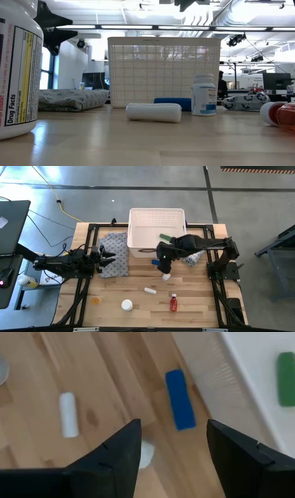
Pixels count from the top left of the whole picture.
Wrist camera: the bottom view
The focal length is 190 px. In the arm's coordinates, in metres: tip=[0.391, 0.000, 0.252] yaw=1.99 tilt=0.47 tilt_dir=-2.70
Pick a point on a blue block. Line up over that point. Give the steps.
Blue block: at (179, 398)
Where the gripper would land: (164, 418)
Offset right in the image ≈ 0.025 m
Offset up in the image ≈ 0.035 m
Image right, in the arm's axes = (cos(yaw), sin(yaw)) = (cos(1.99), sin(1.99)) = (-0.407, 0.913)
Image up, in the arm's axes = (-sin(yaw), cos(yaw)) = (-0.913, -0.407)
Move = offset right * image right + offset up * image up = 0.025 * (-0.407, 0.913) + 0.035 * (-0.913, -0.407) = (-0.042, 0.009) m
Target = tip + move = (0.391, 0.000) + (-0.042, 0.009) = (0.349, 0.009) m
Length of the move = sqrt((-0.042)^2 + 0.009^2) = 0.043 m
Lined up before the move (within 0.02 m)? 0.043 >= 0.02, so no
